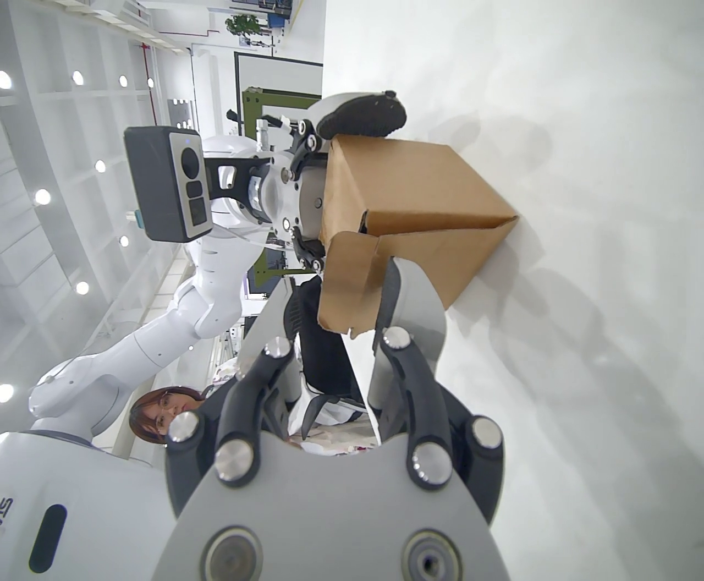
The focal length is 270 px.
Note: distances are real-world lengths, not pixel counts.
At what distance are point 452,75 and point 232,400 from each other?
0.730ft

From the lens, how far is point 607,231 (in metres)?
0.093

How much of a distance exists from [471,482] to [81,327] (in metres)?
5.819

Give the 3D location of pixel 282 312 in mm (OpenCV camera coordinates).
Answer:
(-27, 15, 106)

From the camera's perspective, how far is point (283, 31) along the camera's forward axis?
3785 millimetres

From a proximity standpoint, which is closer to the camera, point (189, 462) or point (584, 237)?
point (189, 462)

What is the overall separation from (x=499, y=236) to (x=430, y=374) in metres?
0.094

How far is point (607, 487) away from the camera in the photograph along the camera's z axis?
92 millimetres

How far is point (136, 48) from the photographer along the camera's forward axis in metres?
4.566

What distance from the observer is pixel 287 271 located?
1.001 meters

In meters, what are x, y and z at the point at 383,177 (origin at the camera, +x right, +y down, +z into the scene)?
(0.018, -0.049, 0.131)

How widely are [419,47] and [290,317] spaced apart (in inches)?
9.26

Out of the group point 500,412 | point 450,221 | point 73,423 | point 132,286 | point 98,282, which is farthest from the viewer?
point 132,286

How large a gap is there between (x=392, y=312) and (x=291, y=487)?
0.060 m

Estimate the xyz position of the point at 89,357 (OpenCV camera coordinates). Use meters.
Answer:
(-0.469, 0.150, 0.441)

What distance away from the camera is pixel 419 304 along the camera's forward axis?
0.094 meters

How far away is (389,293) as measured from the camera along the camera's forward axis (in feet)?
0.351

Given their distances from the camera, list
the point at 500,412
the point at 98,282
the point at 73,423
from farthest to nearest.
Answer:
the point at 98,282
the point at 73,423
the point at 500,412

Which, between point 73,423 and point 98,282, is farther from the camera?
point 98,282

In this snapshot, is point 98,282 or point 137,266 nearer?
point 98,282

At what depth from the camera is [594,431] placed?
0.322ft

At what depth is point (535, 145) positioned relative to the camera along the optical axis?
11.9 centimetres

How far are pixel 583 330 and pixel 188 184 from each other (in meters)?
0.210
